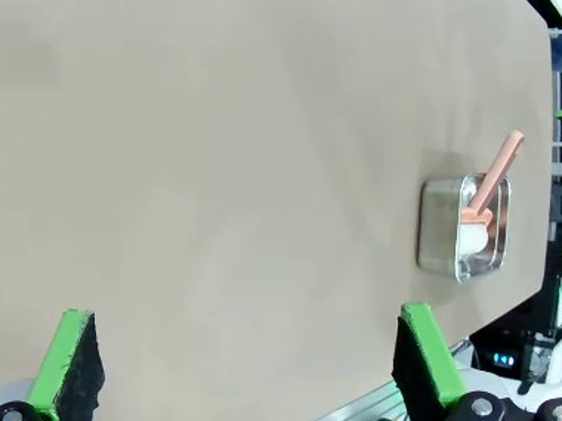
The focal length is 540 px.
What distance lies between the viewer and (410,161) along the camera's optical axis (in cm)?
59.0

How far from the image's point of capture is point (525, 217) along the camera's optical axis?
0.969m

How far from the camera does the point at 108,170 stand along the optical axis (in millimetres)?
313

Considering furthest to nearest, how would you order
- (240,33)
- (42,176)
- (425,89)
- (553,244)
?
(553,244) → (425,89) → (240,33) → (42,176)

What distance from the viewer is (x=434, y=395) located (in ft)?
0.354

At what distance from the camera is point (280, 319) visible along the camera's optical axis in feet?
1.458

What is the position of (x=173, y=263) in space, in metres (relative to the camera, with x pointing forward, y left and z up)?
(0.357, 0.072, -0.037)

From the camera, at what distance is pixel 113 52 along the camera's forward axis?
0.307 metres

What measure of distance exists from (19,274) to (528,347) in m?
2.226

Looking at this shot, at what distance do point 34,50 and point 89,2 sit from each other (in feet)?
0.157

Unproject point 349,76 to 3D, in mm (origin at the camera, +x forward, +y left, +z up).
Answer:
(490, -66, 125)

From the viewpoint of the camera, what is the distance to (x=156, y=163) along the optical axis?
1.112 feet

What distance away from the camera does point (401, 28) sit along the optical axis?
1.841 feet

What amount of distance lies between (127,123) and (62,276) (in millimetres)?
102

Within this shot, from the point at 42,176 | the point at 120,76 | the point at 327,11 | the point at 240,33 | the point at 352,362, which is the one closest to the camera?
the point at 42,176

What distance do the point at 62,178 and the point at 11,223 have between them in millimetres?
41

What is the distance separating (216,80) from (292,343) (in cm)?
23.3

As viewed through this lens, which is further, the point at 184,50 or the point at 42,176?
the point at 184,50

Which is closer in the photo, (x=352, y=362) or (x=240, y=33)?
(x=240, y=33)

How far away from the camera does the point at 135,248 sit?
1.091 feet

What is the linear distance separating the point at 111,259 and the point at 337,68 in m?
0.273

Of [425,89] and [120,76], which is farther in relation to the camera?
[425,89]

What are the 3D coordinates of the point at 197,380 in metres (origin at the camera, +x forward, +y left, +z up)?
(0.381, 0.060, -0.126)
